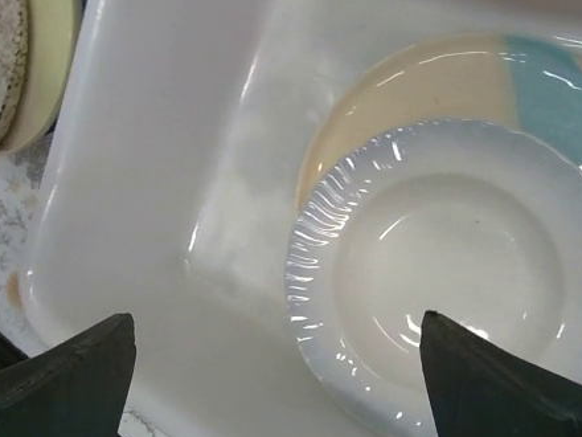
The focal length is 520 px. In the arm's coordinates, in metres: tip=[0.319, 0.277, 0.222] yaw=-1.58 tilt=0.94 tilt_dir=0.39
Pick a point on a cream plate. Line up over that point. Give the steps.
Cream plate: pixel (459, 219)
Going straight down, the gripper lands at: (428, 281)
Error right in the picture ≈ 0.019 m
Error up in the picture ≈ 0.038 m
Picture right, in the arm's axes = (cos(yaw), sin(yaw)) = (cos(-1.58), sin(-1.58)) = (-0.009, -1.000)
Picture up, in the arm's axes = (-sin(yaw), cos(yaw)) = (1.000, -0.009)
Move = error right × picture right + error up × picture up = 0.019 × (-0.009, -1.000) + 0.038 × (1.000, -0.009) = (0.038, -0.019) m
Target = tip + move = (0.319, 0.277) + (0.038, -0.019) = (0.357, 0.258) m
Distance to move = √(0.038² + (-0.019)²) = 0.042 m
Lined up before the move (within 0.02 m)? 0.042 ≥ 0.02, so no
